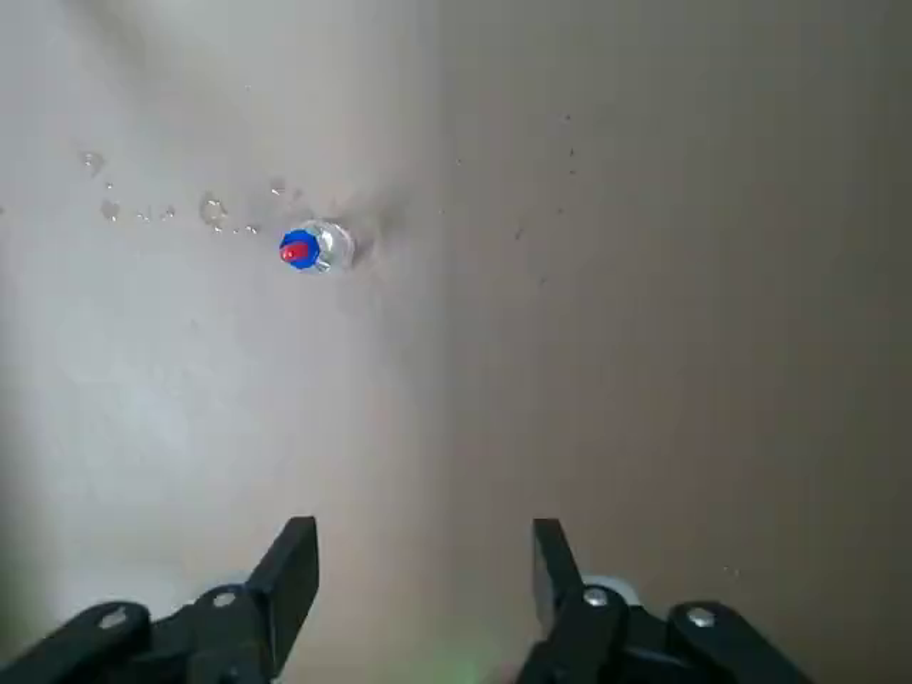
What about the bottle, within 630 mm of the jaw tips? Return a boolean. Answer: True
